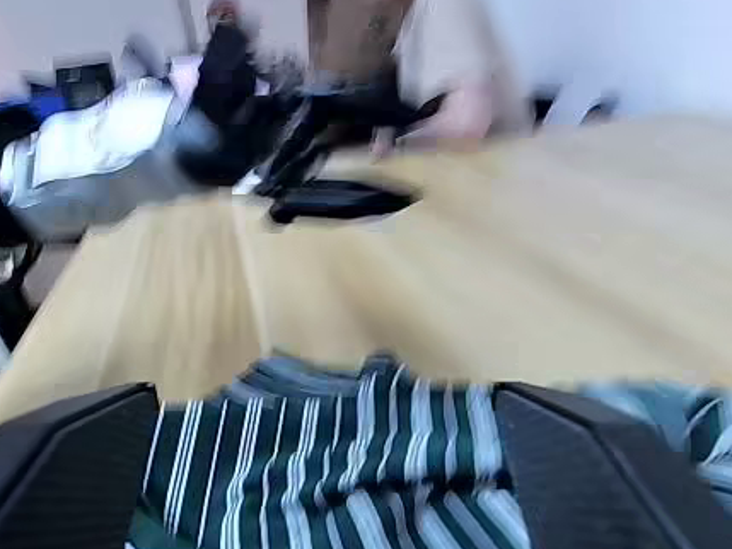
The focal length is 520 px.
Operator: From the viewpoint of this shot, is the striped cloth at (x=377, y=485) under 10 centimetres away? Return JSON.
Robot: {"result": false}
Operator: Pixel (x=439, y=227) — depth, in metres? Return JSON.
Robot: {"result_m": 0.606}
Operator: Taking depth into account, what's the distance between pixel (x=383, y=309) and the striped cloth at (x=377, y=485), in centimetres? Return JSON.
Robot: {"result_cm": 22.3}
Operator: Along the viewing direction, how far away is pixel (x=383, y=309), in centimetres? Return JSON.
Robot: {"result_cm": 45.0}
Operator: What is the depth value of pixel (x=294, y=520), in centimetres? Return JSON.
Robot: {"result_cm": 22.9}
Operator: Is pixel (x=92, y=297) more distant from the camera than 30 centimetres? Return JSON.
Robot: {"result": true}
